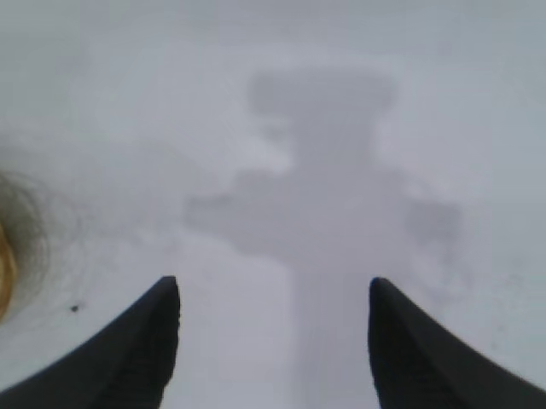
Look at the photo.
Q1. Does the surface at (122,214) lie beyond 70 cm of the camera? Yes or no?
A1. No.

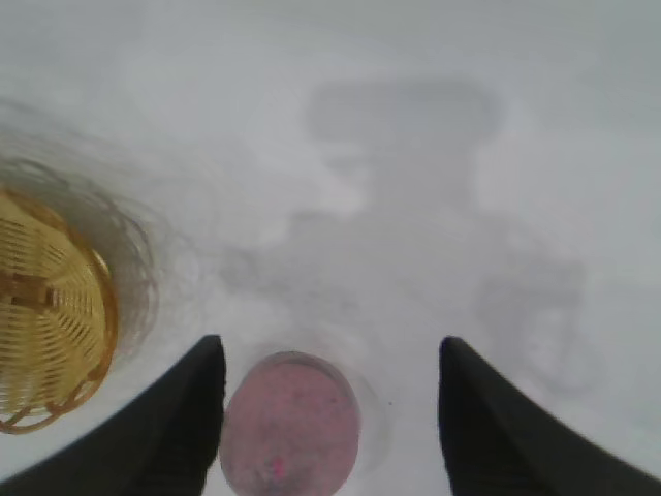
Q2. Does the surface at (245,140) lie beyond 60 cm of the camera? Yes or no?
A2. No.

